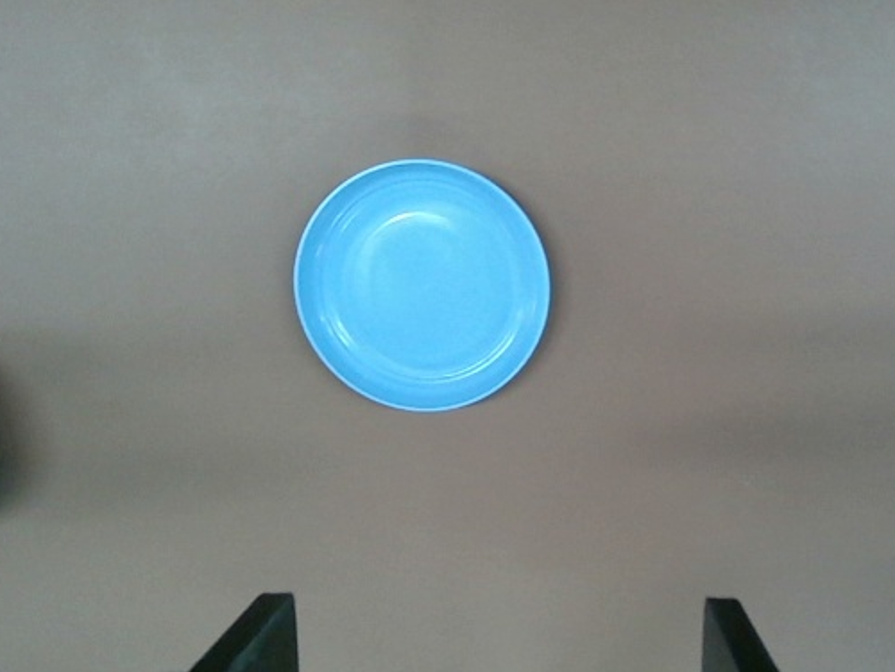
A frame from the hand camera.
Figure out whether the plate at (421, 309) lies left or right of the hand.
Left

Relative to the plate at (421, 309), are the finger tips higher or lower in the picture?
Lower

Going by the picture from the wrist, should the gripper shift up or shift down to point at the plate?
Up

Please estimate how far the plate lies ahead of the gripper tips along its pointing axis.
0.406m

